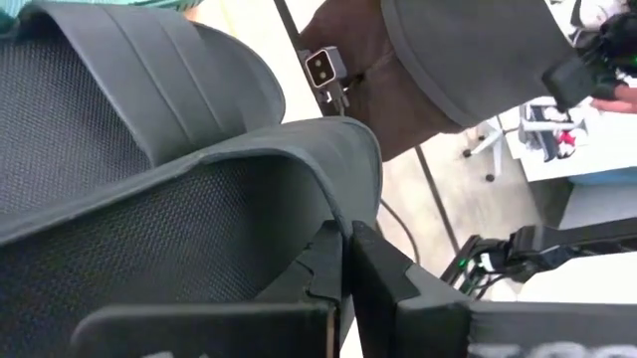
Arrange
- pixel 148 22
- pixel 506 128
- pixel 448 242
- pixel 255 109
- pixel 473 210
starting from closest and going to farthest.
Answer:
pixel 148 22 < pixel 255 109 < pixel 448 242 < pixel 473 210 < pixel 506 128

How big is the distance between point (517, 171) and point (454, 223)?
137.3cm

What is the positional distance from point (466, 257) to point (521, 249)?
11.2 cm

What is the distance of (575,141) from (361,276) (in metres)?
3.38

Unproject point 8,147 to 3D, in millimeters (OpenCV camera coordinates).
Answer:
(-142, -15, 145)

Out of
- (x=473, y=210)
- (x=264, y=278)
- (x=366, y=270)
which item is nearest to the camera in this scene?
(x=366, y=270)

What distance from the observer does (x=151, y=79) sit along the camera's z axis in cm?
14.3

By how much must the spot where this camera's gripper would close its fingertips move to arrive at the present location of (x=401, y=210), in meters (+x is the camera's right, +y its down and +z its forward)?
(0.474, 0.153, 1.826)

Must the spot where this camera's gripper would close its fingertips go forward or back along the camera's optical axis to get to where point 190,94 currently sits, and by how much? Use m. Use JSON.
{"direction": "forward", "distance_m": 0.048}

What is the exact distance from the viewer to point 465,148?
8.582 feet

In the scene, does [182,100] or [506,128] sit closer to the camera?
[182,100]

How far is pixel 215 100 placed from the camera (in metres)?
0.17

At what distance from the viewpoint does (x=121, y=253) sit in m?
0.10

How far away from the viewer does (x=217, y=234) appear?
0.12 metres

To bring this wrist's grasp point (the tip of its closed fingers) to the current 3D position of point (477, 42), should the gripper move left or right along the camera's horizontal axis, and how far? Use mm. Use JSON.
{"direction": "right", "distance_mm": 270}

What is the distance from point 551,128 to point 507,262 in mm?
2299

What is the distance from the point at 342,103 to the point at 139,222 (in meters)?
0.42

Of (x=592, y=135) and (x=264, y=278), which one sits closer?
(x=264, y=278)

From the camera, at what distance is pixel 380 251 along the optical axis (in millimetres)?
79

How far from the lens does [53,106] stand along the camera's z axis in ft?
0.51

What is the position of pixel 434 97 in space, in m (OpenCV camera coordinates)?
(0.235, -0.174, 0.665)

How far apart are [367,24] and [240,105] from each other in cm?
58.6

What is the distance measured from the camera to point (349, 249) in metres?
0.09

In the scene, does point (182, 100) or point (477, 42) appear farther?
point (477, 42)

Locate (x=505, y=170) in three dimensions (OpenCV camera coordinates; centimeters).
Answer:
(173.9, -10.5, 302.2)

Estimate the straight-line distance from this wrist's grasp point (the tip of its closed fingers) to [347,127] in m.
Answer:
0.07

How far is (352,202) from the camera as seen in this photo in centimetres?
12.1
